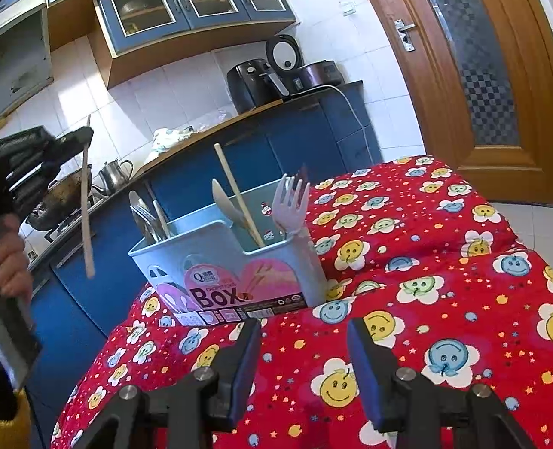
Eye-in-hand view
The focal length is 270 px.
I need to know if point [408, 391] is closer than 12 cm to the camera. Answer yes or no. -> yes
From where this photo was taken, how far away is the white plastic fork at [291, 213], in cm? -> 19.0 cm
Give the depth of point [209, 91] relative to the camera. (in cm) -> 131.5 cm
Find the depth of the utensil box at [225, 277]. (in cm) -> 23.3 cm
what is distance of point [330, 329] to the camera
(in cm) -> 19.3 cm
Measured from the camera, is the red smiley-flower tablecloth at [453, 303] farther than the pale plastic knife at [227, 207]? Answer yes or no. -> no
